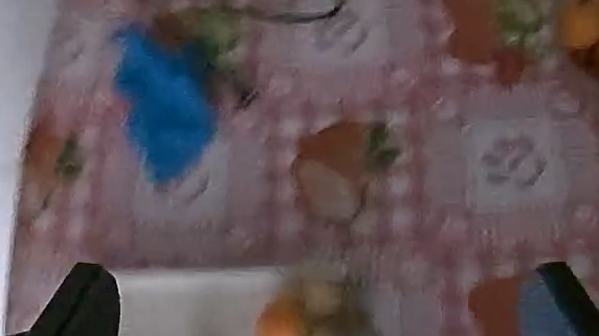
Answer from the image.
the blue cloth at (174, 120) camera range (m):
0.494
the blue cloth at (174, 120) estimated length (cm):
10.8
